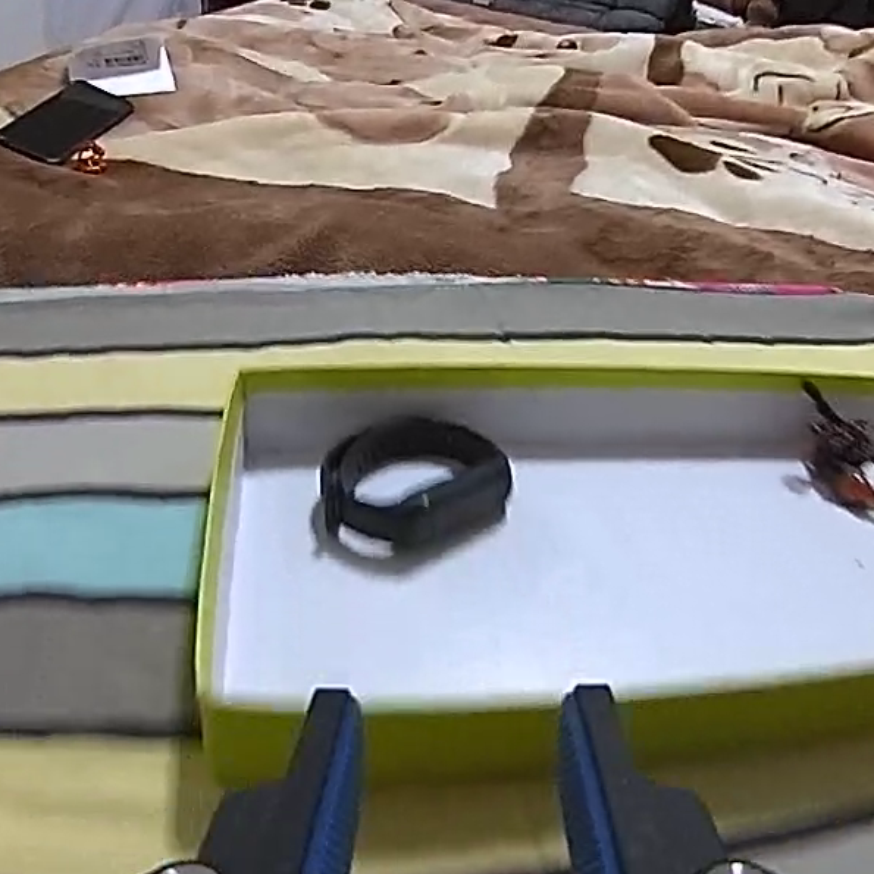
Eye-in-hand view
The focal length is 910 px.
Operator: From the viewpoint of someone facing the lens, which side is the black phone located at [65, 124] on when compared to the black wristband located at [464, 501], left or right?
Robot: right
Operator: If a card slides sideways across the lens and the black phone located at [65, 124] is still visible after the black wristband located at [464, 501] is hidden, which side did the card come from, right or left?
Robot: right
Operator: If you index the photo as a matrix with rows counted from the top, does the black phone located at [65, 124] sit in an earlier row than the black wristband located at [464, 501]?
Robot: yes
